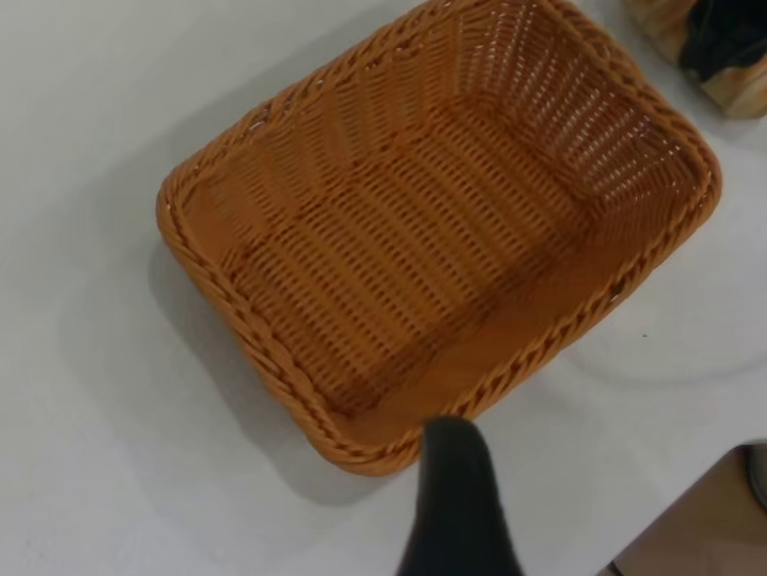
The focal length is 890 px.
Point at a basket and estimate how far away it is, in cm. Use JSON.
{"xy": [422, 219], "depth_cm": 54.9}
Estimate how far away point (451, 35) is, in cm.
52.7
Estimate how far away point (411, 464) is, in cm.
11.0
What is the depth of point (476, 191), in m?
0.560
